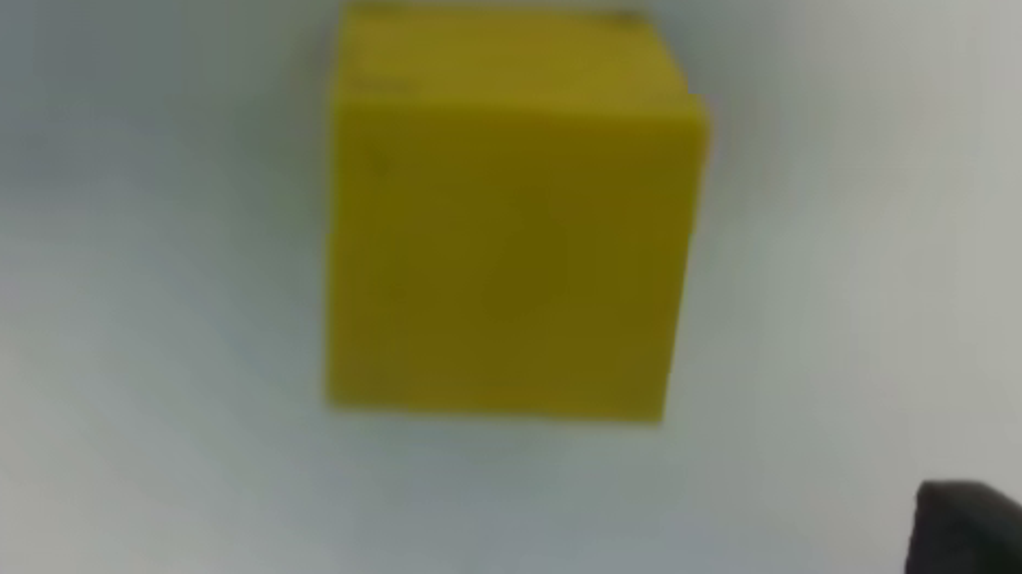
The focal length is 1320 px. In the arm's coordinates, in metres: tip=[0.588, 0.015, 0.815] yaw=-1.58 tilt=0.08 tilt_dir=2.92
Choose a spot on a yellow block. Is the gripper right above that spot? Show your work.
Yellow block: at (507, 208)
Spot straight below the gripper: (453, 379)
Gap right in the image ≈ 0.006 m
Gap up in the image ≈ 0.021 m
Image right, in the arm's axes = (cos(yaw), sin(yaw)) = (cos(-1.58), sin(-1.58)) = (-0.009, -1.000)
Image up, in the arm's axes = (-sin(yaw), cos(yaw)) = (1.000, -0.009)
Move = gap right × image right + gap up × image up = 0.006 × (-0.009, -1.000) + 0.021 × (1.000, -0.009) = (0.021, -0.006) m
Goal = tip + move = (0.588, 0.015) + (0.021, -0.006) = (0.609, 0.009) m
Length of the move = √(0.021² + (-0.006)²) = 0.022 m
Lined up (within 0.02 m)? 0.022 ≥ 0.02, so no
